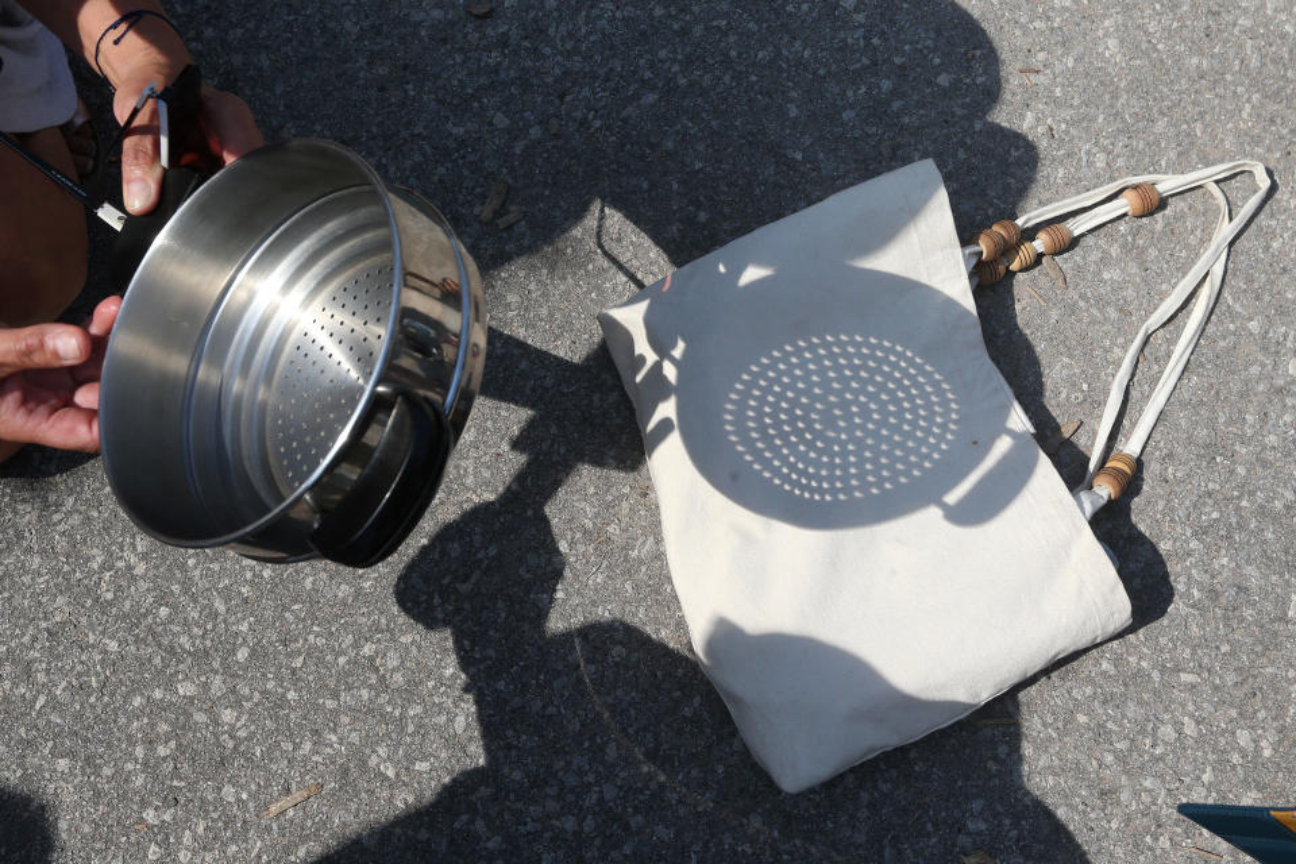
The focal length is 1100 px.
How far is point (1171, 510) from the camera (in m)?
0.79
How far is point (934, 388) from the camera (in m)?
0.74
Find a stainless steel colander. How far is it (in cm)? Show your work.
Position in the image: (290, 363)
Opposite edges: (213, 542), (371, 173)
Apparent span = √((371 - 213)² + (542 - 173)²) = 401 px
Physical span ≈ 24.1 cm
Distance from the camera = focal length · physical span / apparent span = 1100 · 24.1 / 401 = 66.1 cm
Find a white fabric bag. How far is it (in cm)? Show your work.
Position in the image: (859, 479)
Opposite edges: (810, 209), (907, 739)
Apparent span = √((907 - 810)² + (739 - 209)²) = 539 px
Physical span ≈ 35.2 cm
Distance from the camera = focal length · physical span / apparent span = 1100 · 35.2 / 539 = 71.8 cm
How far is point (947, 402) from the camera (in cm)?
73.4
